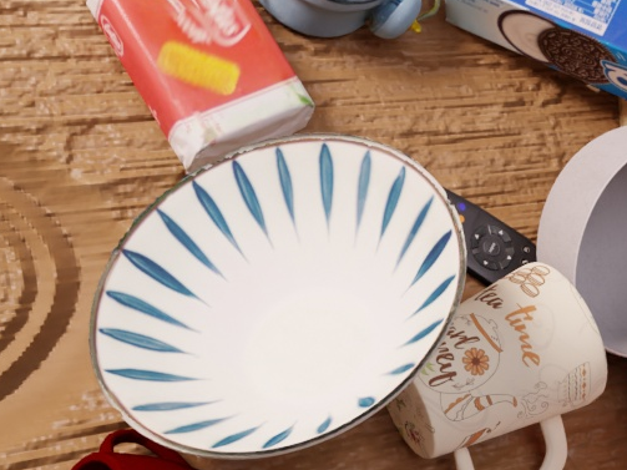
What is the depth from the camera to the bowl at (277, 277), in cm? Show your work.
Edge pixels: (96, 296), (460, 296)
Actual span across the view ≈ 17.3 cm
Span in the image = 460 - 96 = 364 px
Focal length ≈ 1140 px
Distance from the camera = focal length * actual span / span in the image = 1140 * 17.3 / 364 = 54.2 cm
